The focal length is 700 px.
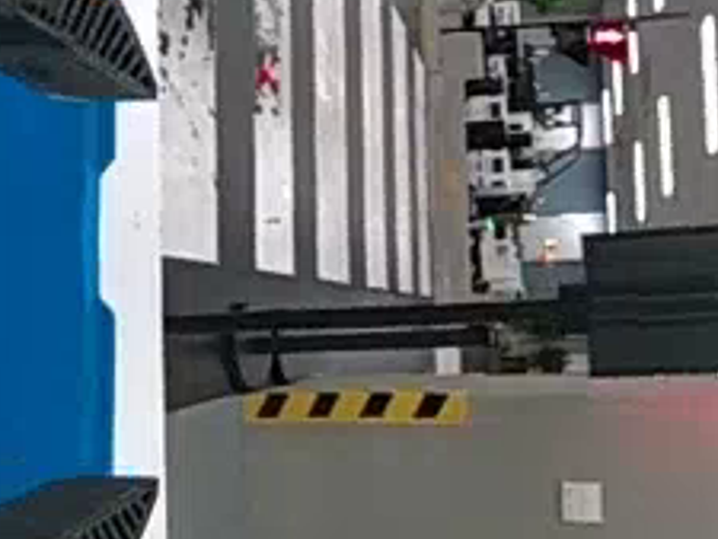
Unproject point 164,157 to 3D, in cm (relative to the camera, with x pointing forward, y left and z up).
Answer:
(206.6, 56.3, 32.5)

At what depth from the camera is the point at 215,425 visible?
7.504ft

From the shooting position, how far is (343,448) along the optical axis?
7.829ft

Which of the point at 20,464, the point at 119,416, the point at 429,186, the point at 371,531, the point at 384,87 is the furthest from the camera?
the point at 429,186

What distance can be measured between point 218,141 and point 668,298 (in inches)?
61.63

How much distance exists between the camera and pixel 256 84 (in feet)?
9.014

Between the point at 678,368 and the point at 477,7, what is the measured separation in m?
6.745

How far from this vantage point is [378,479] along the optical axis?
2345 millimetres

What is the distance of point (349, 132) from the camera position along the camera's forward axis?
395.3 cm

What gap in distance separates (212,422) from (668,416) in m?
1.451

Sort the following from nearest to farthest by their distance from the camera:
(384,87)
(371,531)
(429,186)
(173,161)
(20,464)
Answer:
(20,464)
(173,161)
(371,531)
(384,87)
(429,186)

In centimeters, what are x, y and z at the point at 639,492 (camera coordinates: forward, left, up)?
(211.6, -88.8, -70.8)

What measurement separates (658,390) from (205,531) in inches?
59.41

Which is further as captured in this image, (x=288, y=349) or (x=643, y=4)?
(x=643, y=4)

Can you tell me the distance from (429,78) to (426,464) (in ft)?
17.215

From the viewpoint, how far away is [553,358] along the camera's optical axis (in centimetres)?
1281.6

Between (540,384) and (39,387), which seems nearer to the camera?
(39,387)

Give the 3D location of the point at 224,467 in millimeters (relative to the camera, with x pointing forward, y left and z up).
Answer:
(2337, 445, -663)

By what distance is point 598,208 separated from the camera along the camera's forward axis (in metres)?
8.773

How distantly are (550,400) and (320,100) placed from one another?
1.983 m

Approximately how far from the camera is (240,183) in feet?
8.391

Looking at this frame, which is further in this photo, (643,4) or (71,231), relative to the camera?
(643,4)

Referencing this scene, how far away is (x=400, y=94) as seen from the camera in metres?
5.431
